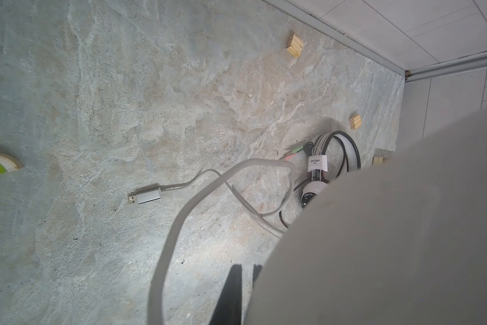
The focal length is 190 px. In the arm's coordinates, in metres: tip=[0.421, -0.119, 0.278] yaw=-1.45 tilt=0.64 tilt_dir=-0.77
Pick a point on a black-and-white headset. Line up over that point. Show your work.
Black-and-white headset: pixel (316, 164)
Spot straight below the gripper: (163, 183)
Offset right in the image ≈ 0.314 m
Offset up in the image ≈ 0.019 m
Image right, in the arm's axes = (cos(yaw), sin(yaw)) = (cos(-1.45), sin(-1.45)) = (0.121, -0.993)
Image up, in the arm's axes = (-sin(yaw), cos(yaw)) = (0.993, 0.121)
Move = offset right × image right + offset up × image up = 0.314 × (0.121, -0.993) + 0.019 × (0.993, 0.121) = (0.057, -0.310) m
Goal = tip + move = (0.421, -0.119) + (0.057, -0.310) = (0.478, -0.429) m
Length of the move = √(0.057² + (-0.310)²) = 0.315 m
Lined up before the move (within 0.02 m)? 0.315 ≥ 0.02, so no
